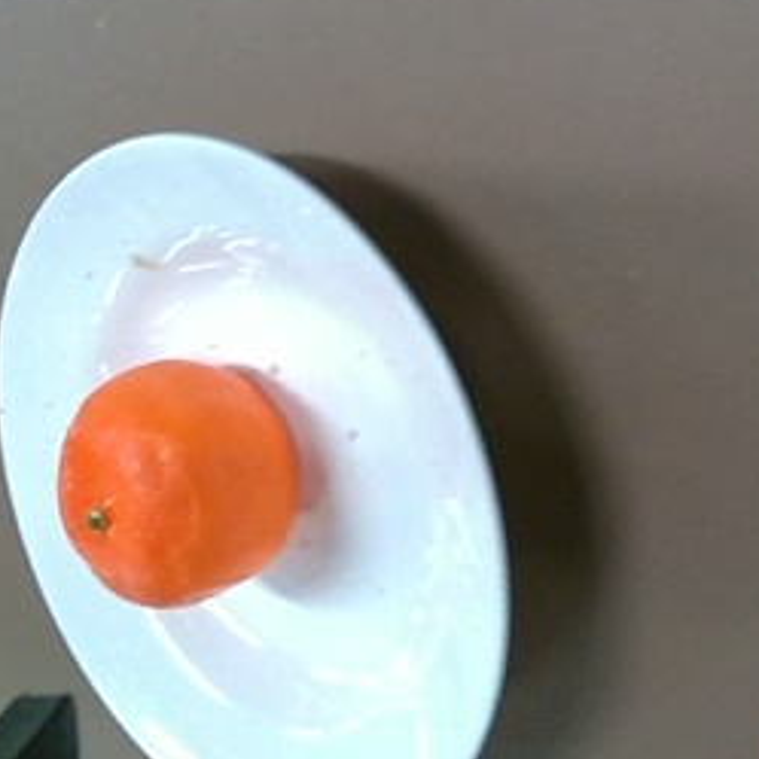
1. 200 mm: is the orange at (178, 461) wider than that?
no
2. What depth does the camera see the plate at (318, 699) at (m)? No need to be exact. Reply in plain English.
From the viewpoint of this photo, the plate at (318, 699) is 0.38 m away.
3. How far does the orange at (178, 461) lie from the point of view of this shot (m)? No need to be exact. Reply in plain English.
From the lens, the orange at (178, 461) is about 0.34 m away.
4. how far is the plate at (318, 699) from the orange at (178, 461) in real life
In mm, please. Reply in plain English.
The straight-line distance between the orange at (178, 461) and the plate at (318, 699) is 100 mm.
